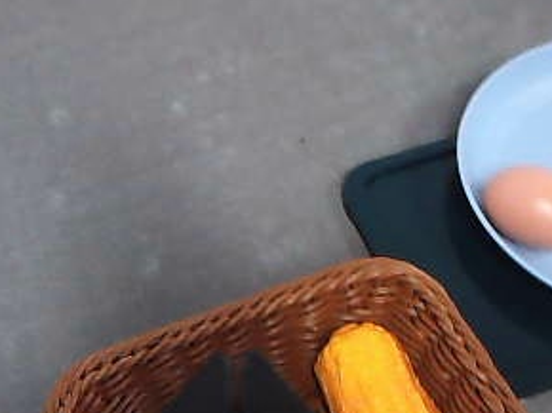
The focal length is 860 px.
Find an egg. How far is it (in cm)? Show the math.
Position in the image: (533, 204)
Endpoints: (539, 166), (539, 248)
Size in the image = 248 - 166 = 82 px
Physical size ≈ 4.6 cm
Depth = focal length × physical size / size in the image = 860 × 4.6 / 82 = 48.2 cm
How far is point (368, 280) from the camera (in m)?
0.426
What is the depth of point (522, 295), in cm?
48.3
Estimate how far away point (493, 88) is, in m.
0.553
